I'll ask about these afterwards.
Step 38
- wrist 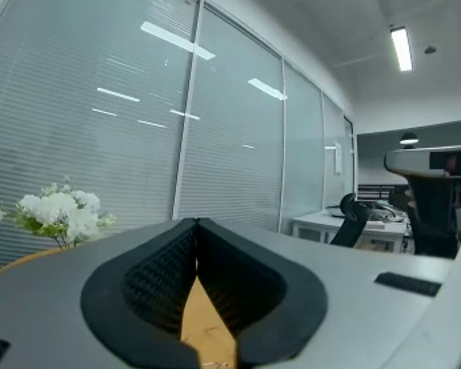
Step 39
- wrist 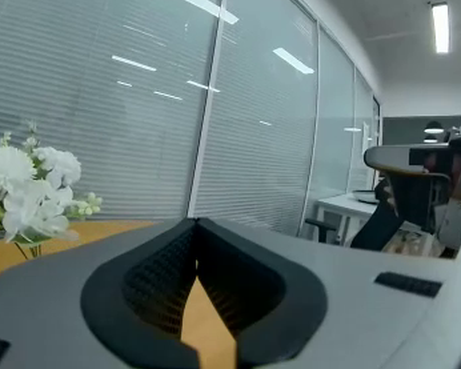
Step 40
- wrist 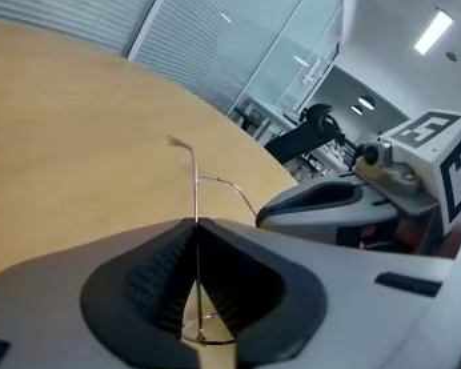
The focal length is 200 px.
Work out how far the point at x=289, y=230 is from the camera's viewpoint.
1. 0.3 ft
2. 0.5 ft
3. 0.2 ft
2. 0.5 ft
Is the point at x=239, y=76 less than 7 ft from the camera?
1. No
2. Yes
2. Yes
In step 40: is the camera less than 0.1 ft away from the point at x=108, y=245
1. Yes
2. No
2. No
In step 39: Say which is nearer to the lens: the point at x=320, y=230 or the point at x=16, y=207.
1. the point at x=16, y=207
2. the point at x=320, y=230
1. the point at x=16, y=207
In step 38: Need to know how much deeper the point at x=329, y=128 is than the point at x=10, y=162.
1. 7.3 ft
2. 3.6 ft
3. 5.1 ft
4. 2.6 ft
1. 7.3 ft
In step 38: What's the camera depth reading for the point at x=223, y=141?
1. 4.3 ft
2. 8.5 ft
1. 4.3 ft
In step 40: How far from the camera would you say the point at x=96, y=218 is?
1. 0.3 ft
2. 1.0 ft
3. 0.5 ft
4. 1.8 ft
3. 0.5 ft
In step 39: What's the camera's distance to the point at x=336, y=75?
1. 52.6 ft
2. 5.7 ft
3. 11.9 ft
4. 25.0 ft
2. 5.7 ft
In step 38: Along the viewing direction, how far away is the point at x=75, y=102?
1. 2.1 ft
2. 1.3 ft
1. 2.1 ft
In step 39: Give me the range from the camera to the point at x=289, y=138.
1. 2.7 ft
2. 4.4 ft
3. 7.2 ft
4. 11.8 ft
2. 4.4 ft
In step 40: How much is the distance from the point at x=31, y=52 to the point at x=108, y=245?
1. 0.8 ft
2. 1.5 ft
2. 1.5 ft
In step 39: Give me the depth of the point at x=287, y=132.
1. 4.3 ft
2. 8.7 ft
1. 4.3 ft
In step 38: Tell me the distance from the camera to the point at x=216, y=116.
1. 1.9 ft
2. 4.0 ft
2. 4.0 ft
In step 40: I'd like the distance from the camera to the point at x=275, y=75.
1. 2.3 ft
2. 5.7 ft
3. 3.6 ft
2. 5.7 ft
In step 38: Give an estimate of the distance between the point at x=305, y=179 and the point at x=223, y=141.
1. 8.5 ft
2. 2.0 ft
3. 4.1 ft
3. 4.1 ft
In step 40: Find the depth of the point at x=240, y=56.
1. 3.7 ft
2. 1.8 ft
1. 3.7 ft
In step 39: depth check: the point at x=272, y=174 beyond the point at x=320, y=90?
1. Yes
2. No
2. No
